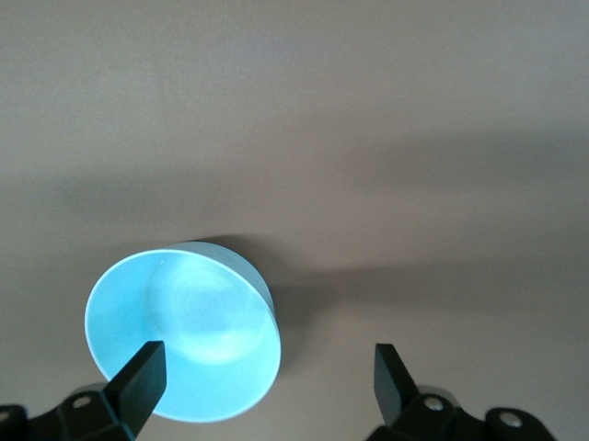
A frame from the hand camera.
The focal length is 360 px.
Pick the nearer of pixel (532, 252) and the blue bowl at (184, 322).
Pixel (532, 252).
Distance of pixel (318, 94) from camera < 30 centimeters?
Yes.
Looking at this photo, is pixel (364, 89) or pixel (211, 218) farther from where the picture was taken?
Pixel (211, 218).
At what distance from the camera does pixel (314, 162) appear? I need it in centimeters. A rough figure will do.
22 centimeters.
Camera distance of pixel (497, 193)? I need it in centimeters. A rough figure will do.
21 centimeters.
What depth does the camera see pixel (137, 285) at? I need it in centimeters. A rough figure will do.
24 centimeters.
